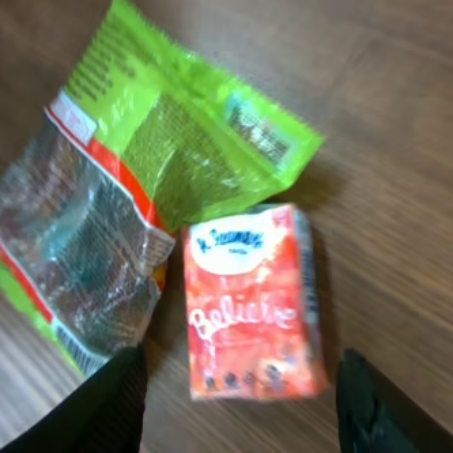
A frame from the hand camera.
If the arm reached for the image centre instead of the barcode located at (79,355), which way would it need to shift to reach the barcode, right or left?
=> left
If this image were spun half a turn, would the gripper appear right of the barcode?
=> no
